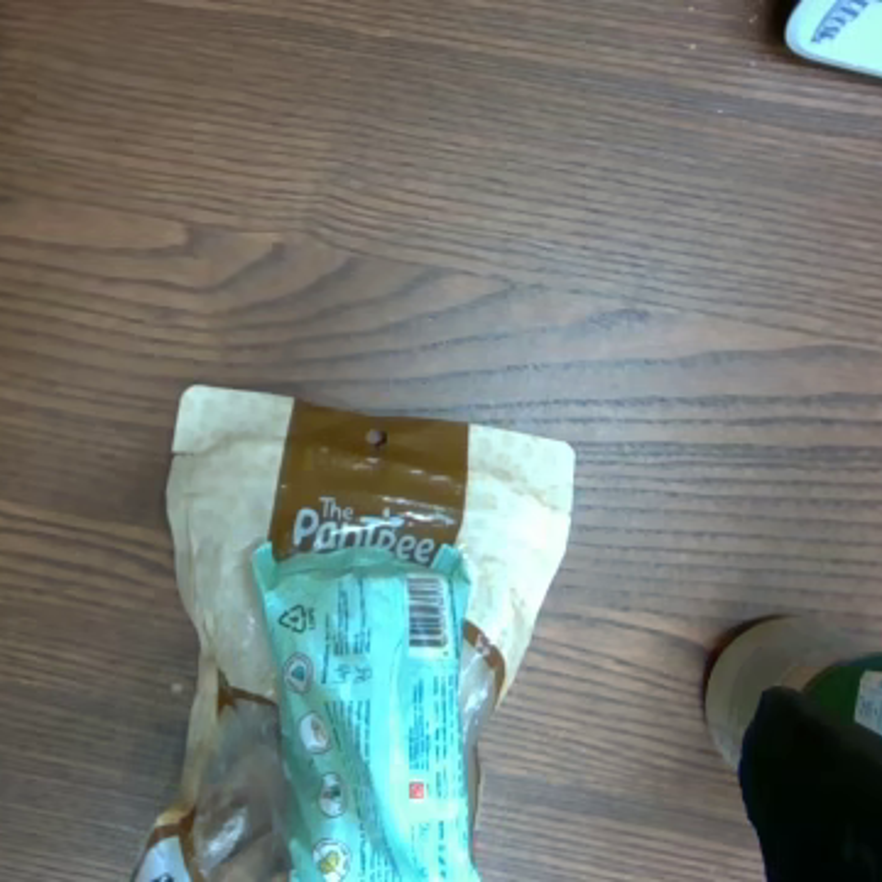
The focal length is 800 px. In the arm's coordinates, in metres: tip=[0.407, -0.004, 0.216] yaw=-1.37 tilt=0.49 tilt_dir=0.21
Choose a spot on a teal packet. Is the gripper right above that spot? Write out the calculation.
Teal packet: at (363, 611)
Where the gripper would land: (352, 560)
Offset right in the image ~ 0.004 m
Offset up in the image ~ -0.016 m
Image right, in the arm's axes = (cos(yaw), sin(yaw)) = (cos(-1.37), sin(-1.37)) = (0.199, -0.980)
Image up, in the arm's axes = (-sin(yaw), cos(yaw)) = (0.980, 0.199)
Move = offset right * image right + offset up * image up = 0.004 * (0.199, -0.980) + (-0.016) * (0.980, 0.199) = (-0.015, -0.007) m
Goal = tip + move = (0.407, -0.004) + (-0.015, -0.007) = (0.392, -0.011) m
Distance to move = sqrt((-0.015)**2 + (-0.007)**2) = 0.017 m
Lined up (within 0.02 m)? 0.017 < 0.02, so yes
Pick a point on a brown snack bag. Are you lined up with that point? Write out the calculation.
Brown snack bag: at (305, 476)
Where the gripper would land: (352, 560)
Offset right in the image ~ -0.018 m
Offset up in the image ~ 0.028 m
Image right, in the arm's axes = (cos(yaw), sin(yaw)) = (cos(-1.37), sin(-1.37)) = (0.199, -0.980)
Image up, in the arm's axes = (-sin(yaw), cos(yaw)) = (0.980, 0.199)
Move = offset right * image right + offset up * image up = -0.018 * (0.199, -0.980) + 0.028 * (0.980, 0.199) = (0.024, 0.023) m
Goal = tip + move = (0.407, -0.004) + (0.024, 0.023) = (0.431, 0.019) m
Distance to move = sqrt(0.024**2 + 0.023**2) = 0.033 m
Lined up (within 0.02 m)? 0.033 >= 0.02, so no
